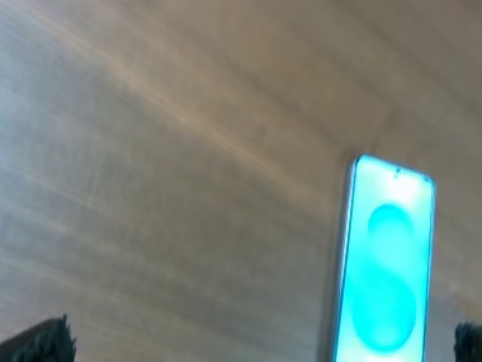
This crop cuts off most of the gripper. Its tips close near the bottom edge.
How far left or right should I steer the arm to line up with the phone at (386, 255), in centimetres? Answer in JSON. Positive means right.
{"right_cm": 7.2}
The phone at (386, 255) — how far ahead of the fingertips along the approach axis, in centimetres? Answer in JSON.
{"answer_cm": 14.7}
